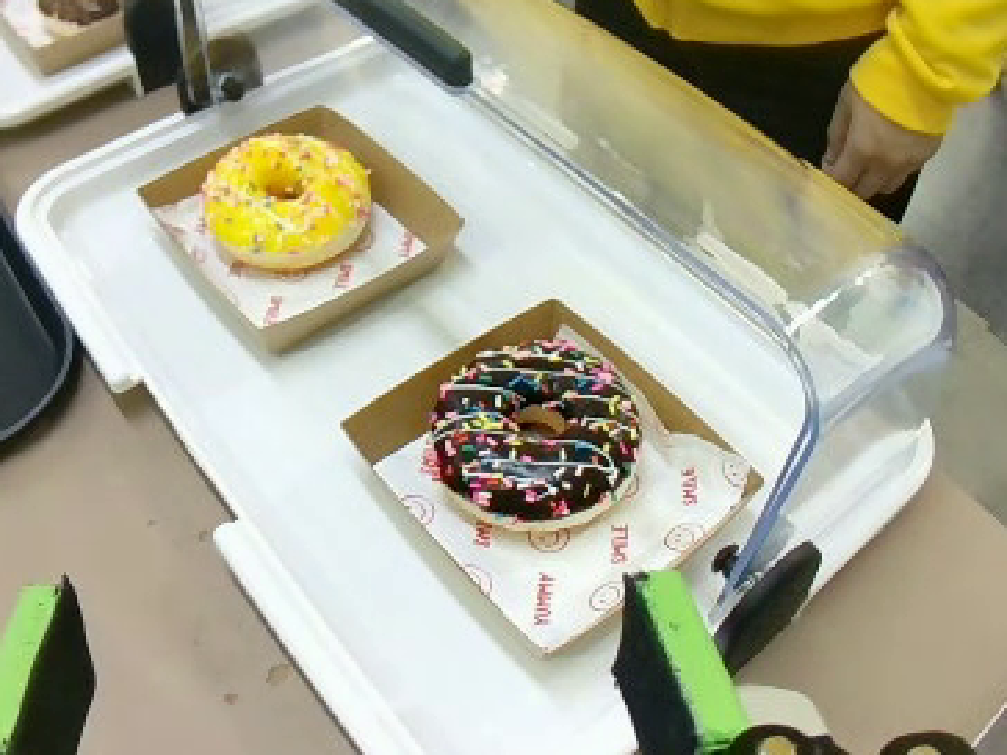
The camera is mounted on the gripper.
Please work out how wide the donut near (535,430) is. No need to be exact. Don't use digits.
four inches

